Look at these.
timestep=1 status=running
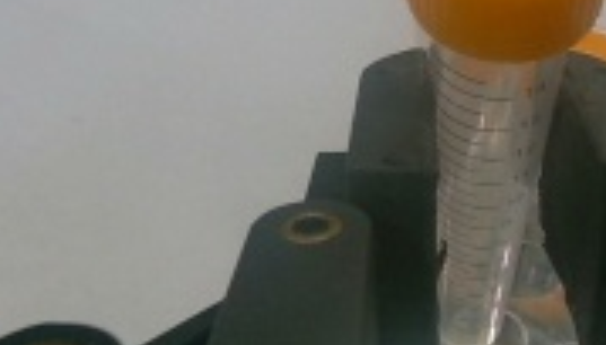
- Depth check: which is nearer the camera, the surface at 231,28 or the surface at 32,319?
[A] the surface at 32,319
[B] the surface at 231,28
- [A]
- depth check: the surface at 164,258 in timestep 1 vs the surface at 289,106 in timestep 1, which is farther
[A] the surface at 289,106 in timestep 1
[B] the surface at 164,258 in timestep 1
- [A]
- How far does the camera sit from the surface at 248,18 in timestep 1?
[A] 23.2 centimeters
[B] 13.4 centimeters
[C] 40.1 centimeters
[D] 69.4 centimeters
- [C]
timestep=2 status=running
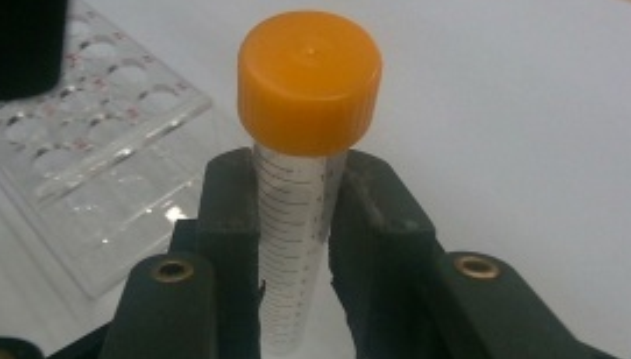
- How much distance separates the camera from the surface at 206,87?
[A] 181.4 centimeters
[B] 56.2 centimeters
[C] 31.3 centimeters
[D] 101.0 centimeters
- [C]
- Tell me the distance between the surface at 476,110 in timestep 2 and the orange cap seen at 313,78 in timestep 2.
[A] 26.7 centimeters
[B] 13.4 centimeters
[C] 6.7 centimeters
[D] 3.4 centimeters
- [A]
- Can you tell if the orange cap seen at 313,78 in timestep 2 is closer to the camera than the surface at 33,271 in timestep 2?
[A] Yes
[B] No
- [A]
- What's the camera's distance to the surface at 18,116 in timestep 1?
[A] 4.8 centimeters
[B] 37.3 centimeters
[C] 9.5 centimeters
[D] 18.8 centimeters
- [B]
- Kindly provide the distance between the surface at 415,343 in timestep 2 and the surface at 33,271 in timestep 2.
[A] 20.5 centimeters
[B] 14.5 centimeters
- [A]
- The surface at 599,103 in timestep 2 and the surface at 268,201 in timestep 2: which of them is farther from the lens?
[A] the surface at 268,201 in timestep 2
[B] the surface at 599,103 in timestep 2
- [B]
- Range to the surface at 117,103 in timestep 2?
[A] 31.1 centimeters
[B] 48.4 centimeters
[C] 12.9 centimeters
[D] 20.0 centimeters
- [D]
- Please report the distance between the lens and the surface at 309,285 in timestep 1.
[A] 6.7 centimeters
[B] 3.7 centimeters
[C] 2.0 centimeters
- [A]
